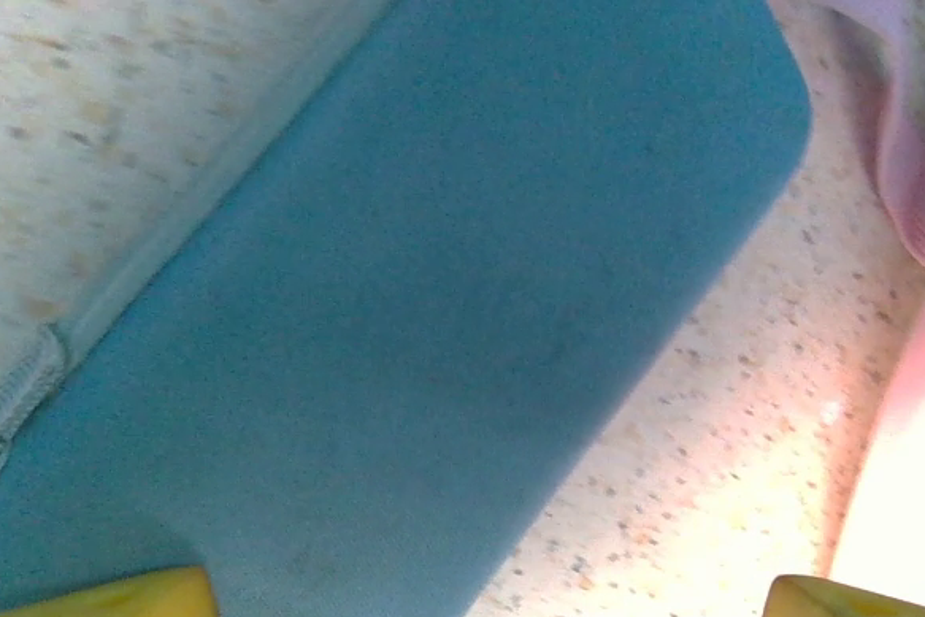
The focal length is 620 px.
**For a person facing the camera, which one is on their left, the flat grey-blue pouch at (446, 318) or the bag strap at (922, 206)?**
the bag strap

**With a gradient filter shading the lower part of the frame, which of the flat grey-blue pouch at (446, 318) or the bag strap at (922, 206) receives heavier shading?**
the flat grey-blue pouch

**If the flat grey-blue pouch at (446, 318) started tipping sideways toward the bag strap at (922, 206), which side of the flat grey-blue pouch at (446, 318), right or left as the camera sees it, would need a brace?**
right

